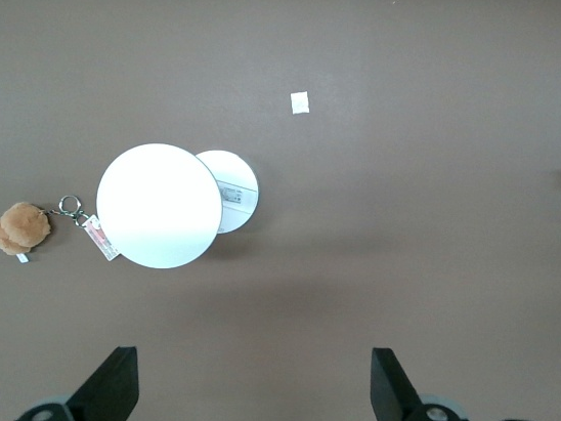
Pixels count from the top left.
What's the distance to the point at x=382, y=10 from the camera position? 56.0 centimetres or so.
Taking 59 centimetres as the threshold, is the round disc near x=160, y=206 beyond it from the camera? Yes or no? no
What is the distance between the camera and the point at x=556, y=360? The depth is 63.8 centimetres.
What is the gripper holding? The gripper isn't holding anything; its jaws are open and empty.
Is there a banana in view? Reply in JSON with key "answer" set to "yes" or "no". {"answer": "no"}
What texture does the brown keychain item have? It looks soft and fluffy, like fur.
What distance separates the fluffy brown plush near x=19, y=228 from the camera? The camera is 55.7 centimetres from the fluffy brown plush near x=19, y=228.
